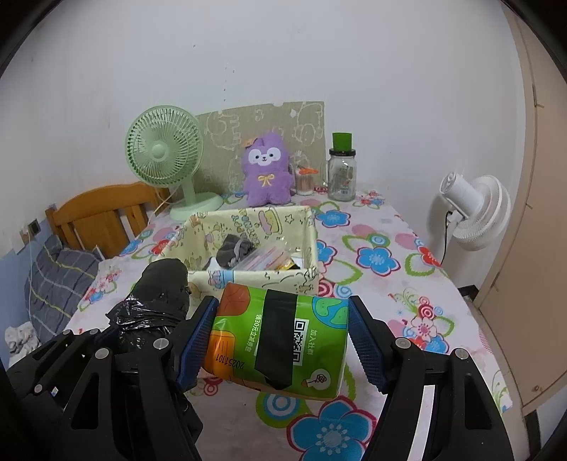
The estimated depth of point <441, 157> from the camera is 24.0 in.
Point <208, 201> sits 24.0 in from the camera.
The offset in depth of point <191, 85> relative to point <254, 224> is 6.8 in.
Point <433, 170> sits 25.2 in from the camera.
Weighing point <255, 323> against point <405, 247> for camera distance, the nearer is point <255, 323>.
The distance of point <405, 247> from point <254, 224> is about 11.5 in.
The Euclidean distance from point <433, 170> to point <441, 157> measures 2.5 in.
